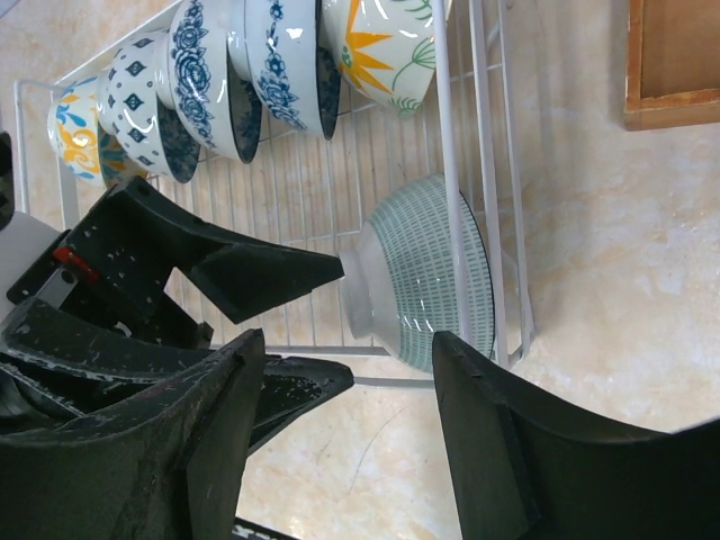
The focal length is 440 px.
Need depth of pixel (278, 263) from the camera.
The camera is 10 inches from pixel (278, 263).
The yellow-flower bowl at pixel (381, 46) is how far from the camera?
That's 8 inches.
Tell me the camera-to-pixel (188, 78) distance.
The camera is 10 inches from pixel (188, 78).
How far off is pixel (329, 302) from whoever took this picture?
It's roughly 15 inches from the lens.
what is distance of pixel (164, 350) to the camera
Roughly 6 inches.
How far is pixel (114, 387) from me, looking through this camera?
6 inches or so.
